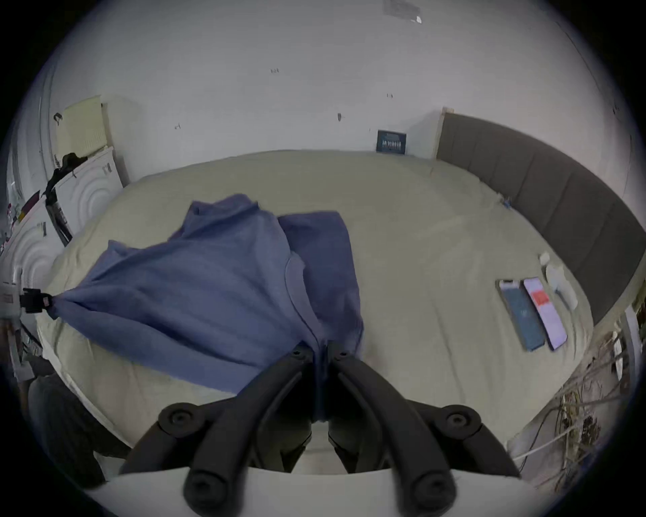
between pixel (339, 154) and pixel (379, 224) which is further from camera pixel (339, 154)
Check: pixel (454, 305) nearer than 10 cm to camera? no
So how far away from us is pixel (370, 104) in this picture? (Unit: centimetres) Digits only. 79.7
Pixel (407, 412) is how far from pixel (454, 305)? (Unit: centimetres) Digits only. 23.5
